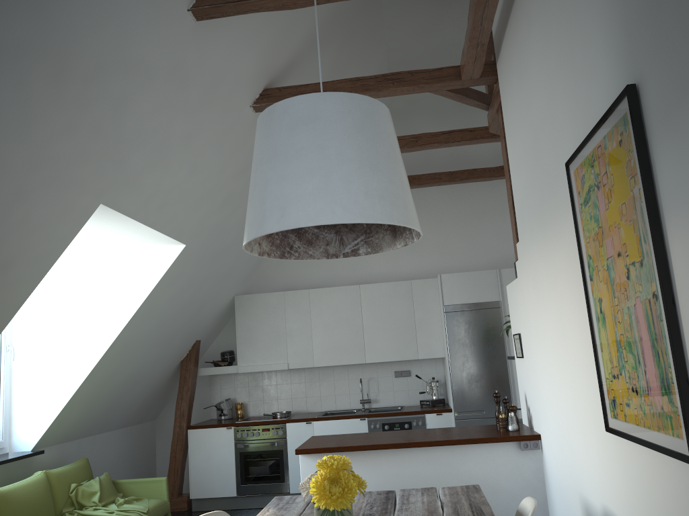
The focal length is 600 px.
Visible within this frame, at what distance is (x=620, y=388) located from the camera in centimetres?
229

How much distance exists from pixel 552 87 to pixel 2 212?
2.85 m

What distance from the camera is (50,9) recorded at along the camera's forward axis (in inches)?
102

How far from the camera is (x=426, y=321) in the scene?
22.3ft

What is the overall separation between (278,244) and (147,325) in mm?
3353

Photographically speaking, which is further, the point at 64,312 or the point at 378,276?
the point at 378,276

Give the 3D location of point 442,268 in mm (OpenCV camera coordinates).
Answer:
(1203, 128, 7335)

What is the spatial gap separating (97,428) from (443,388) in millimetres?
3816

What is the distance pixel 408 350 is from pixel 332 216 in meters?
4.98

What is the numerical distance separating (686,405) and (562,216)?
1.37m

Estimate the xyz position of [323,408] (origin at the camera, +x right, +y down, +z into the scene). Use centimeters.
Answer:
(-25, 183, 722)

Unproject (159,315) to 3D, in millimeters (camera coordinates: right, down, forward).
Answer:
(-1728, 538, 5581)

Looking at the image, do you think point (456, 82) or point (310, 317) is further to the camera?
point (310, 317)

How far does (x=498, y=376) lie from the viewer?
20.7ft

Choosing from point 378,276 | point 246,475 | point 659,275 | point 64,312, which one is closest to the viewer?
point 659,275

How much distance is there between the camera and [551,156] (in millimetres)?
3068

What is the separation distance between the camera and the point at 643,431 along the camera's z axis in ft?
6.85

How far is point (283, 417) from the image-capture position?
267 inches

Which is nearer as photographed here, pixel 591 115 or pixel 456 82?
pixel 591 115

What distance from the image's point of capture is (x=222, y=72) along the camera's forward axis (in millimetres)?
4007

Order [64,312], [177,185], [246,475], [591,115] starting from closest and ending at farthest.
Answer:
[591,115] → [177,185] → [64,312] → [246,475]

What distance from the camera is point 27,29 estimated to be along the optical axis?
8.37 feet

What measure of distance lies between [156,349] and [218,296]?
3.06ft
